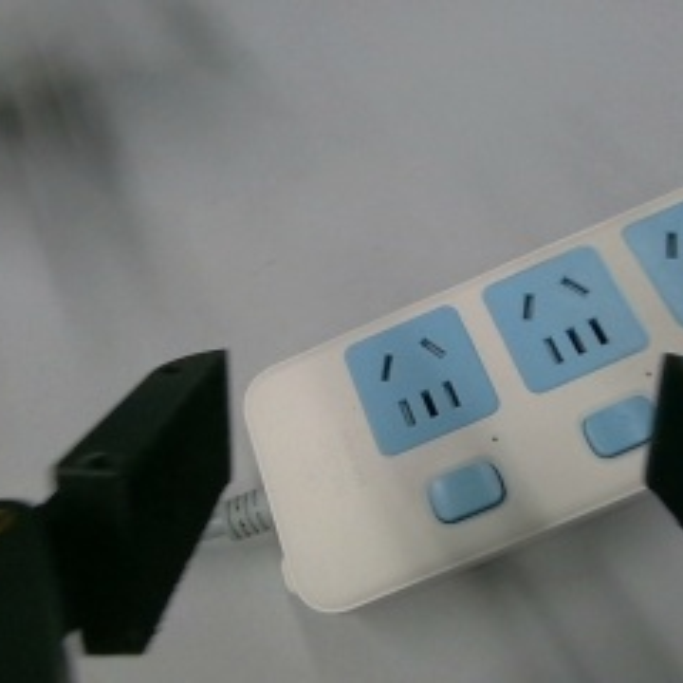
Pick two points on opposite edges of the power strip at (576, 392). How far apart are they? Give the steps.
Real size: about 6.9 cm
Endpoints: (520, 260), (621, 499)
Size in the image = sqrt((621 - 520)^2 + (499 - 260)^2) = 259 px
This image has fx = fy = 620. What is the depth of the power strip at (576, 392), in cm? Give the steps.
Distance = focal length * real size / size in the image = 620 * 6.9 / 259 = 16.5 cm
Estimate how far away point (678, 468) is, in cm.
9.3
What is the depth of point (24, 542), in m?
0.062
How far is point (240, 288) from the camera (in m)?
0.235
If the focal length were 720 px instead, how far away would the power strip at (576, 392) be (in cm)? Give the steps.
Distance = focal length * real size / size in the image = 720 * 6.9 / 259 = 19.2 cm
